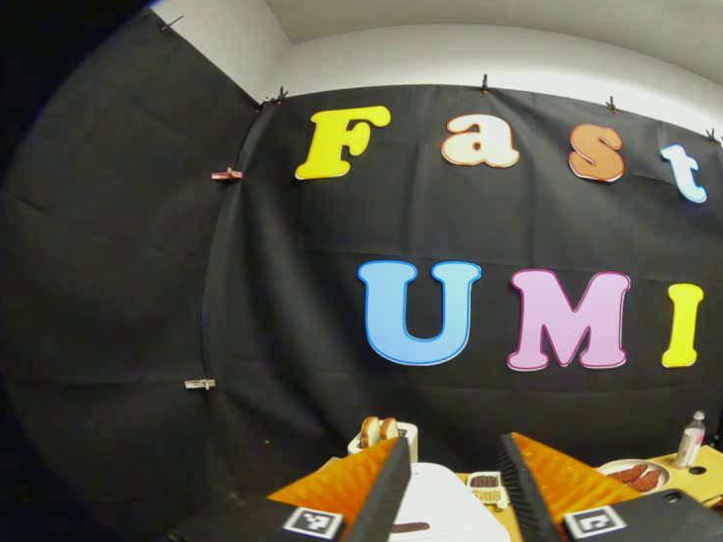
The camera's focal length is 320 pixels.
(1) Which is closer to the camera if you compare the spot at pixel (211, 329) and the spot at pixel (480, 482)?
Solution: The spot at pixel (480, 482).
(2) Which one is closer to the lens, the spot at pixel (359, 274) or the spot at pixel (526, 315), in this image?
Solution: The spot at pixel (526, 315).
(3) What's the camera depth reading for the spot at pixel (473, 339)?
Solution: 77 centimeters.
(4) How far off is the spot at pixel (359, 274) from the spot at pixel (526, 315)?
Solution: 47 centimeters.
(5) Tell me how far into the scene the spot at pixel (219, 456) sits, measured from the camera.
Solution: 82 centimeters.
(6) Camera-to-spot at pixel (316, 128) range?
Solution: 102 centimeters.
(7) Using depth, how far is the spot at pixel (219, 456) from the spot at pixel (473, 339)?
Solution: 94 centimeters.
